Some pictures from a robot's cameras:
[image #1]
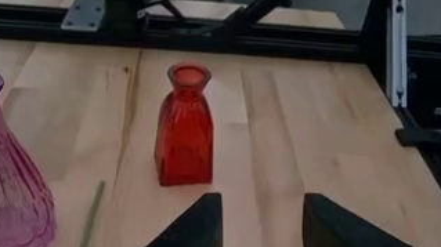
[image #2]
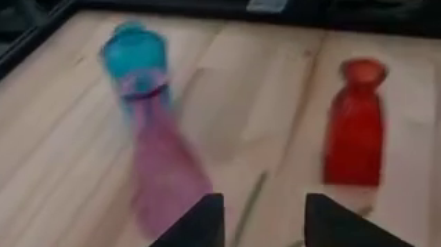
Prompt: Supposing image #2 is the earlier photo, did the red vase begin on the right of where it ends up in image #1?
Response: yes

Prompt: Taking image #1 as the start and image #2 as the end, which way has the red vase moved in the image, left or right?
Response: right

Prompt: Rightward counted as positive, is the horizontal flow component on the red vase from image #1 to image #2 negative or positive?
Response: positive

